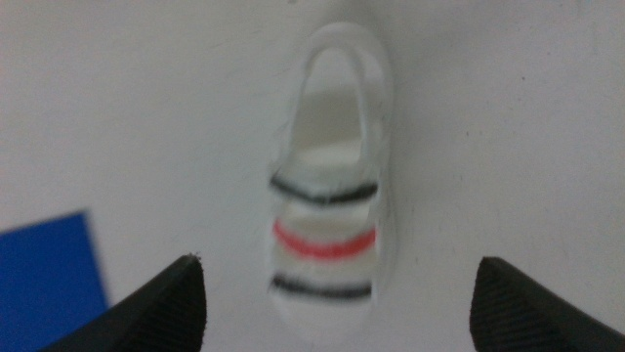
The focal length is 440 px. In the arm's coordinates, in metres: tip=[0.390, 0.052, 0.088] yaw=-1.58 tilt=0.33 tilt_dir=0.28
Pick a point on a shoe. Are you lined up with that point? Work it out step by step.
Shoe: pixel (330, 196)
Going straight down, the gripper lands at: (339, 261)
Gap right in the picture ≈ -0.004 m
Gap up in the picture ≈ 0.023 m
Picture right, in the arm's axes = (cos(yaw), sin(yaw)) = (cos(-1.58), sin(-1.58)) = (-0.009, -1.000)
Picture up, in the arm's axes = (-sin(yaw), cos(yaw)) = (1.000, -0.009)
Move = gap right · picture right + gap up · picture up = -0.004 · (-0.009, -1.000) + 0.023 · (1.000, -0.009) = (0.023, 0.004) m
Goal = tip + move = (0.390, 0.052) + (0.023, 0.004) = (0.413, 0.056) m
Length of the move = √(0.023² + 0.004²) = 0.023 m
Lined up (within 0.02 m)? 0.023 ≥ 0.02, so no
